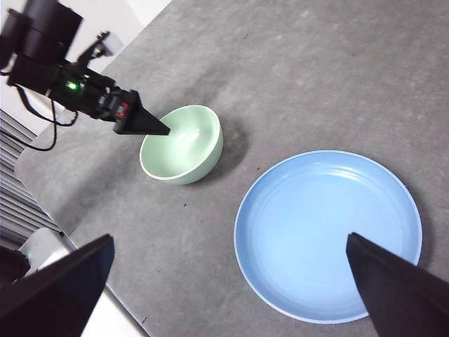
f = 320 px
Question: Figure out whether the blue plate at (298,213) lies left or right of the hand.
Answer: right

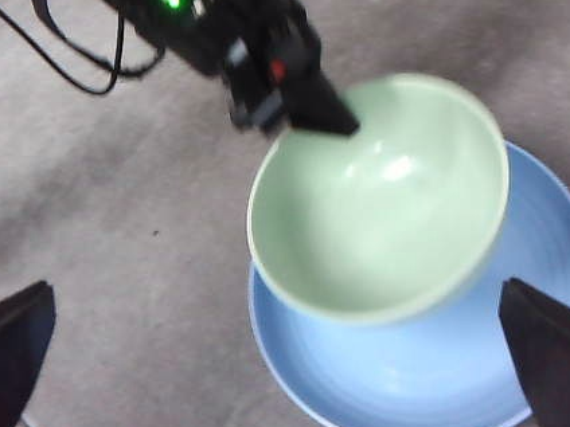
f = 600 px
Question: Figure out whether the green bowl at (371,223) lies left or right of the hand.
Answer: right

